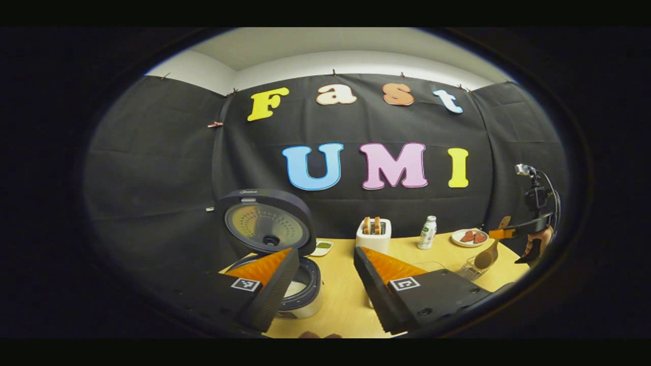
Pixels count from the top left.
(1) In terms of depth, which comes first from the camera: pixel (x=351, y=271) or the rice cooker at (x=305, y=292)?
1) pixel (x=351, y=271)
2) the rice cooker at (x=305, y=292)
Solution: 2)
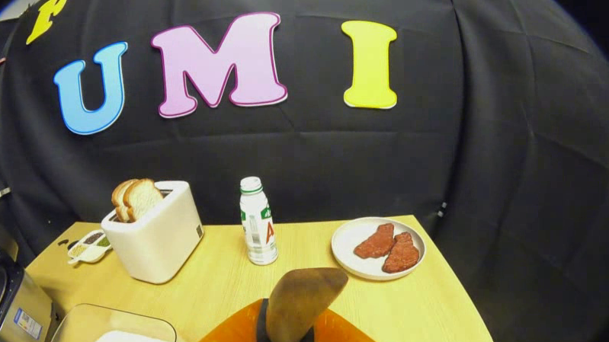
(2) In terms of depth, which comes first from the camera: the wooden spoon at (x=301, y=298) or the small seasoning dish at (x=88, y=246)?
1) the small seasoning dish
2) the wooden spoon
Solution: 2)
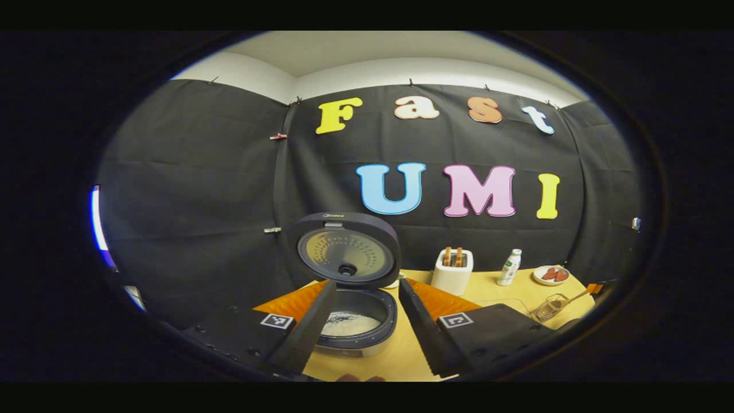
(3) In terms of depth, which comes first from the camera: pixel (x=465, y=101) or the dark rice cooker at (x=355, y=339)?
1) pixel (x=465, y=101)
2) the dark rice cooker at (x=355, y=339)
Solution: 2)
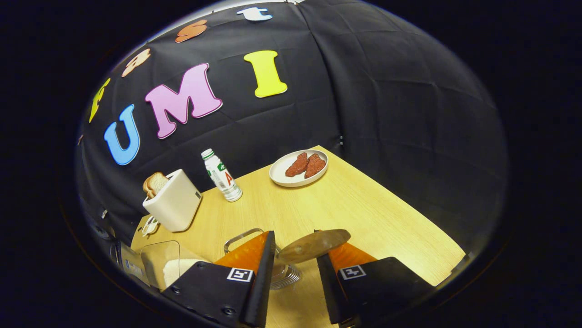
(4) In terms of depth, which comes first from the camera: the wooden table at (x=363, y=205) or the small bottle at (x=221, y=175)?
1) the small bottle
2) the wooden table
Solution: 2)
